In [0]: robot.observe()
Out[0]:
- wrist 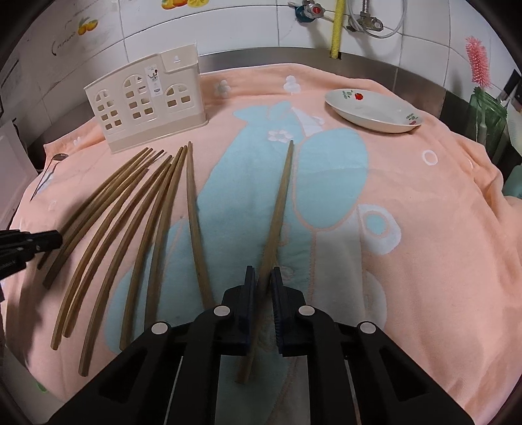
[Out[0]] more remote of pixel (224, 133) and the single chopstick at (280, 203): Pixel (224, 133)
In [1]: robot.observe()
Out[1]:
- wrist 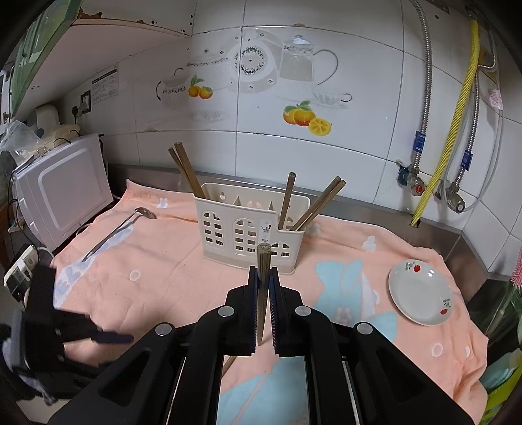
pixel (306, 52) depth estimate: 27.3cm
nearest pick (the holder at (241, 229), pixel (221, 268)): The holder at (241, 229)
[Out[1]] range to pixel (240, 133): 40.8cm
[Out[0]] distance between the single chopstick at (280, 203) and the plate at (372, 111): 31.2cm
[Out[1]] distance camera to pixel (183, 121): 42.1cm
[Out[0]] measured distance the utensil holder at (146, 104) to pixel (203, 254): 25.5cm
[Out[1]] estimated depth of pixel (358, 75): 27.1cm
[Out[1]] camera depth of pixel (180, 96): 38.3cm
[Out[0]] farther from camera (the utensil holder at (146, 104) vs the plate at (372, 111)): The plate
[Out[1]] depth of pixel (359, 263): 41.1cm
